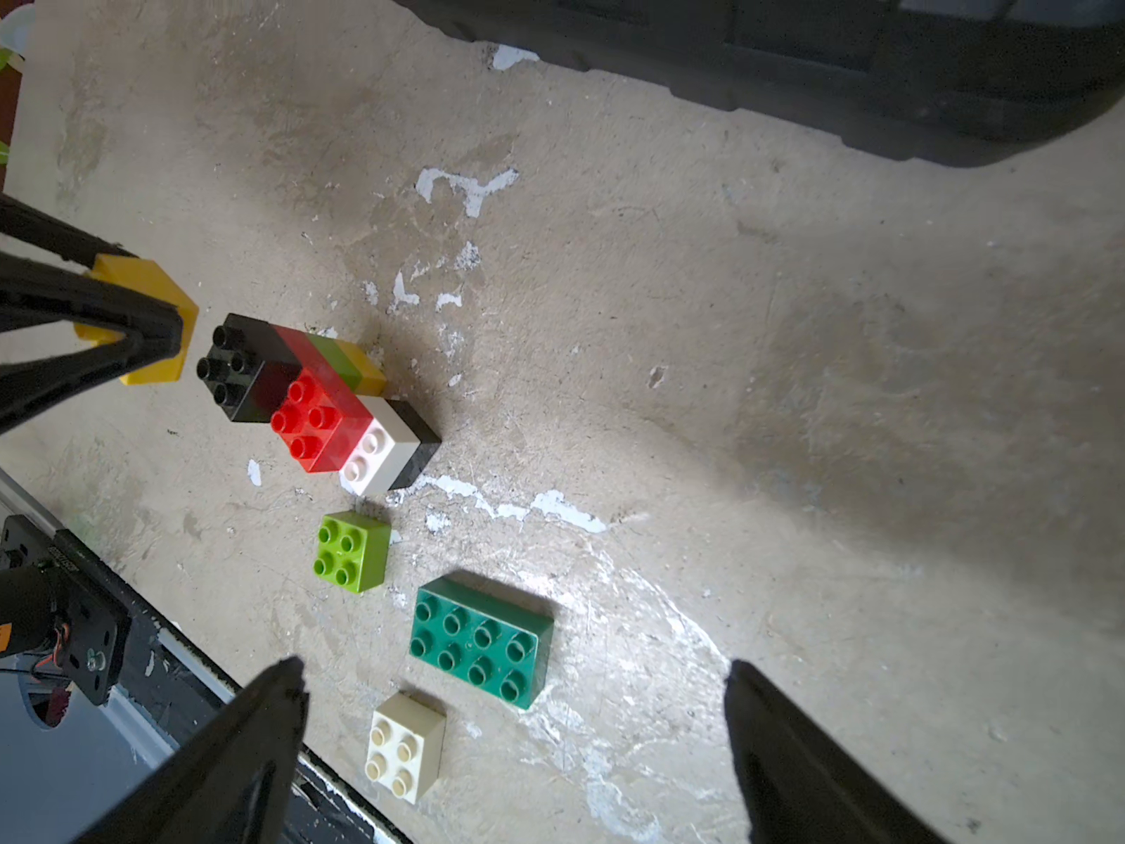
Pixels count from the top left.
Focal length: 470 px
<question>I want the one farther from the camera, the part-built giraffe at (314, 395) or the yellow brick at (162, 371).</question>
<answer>The part-built giraffe</answer>
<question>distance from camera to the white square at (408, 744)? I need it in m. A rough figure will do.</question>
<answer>About 0.22 m</answer>
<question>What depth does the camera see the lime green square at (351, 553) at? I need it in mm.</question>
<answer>About 242 mm</answer>
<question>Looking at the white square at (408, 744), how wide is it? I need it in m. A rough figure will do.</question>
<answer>About 0.04 m</answer>
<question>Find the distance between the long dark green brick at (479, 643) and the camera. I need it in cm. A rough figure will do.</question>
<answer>About 21 cm</answer>
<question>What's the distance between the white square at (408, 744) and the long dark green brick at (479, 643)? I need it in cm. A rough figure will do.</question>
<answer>About 6 cm</answer>
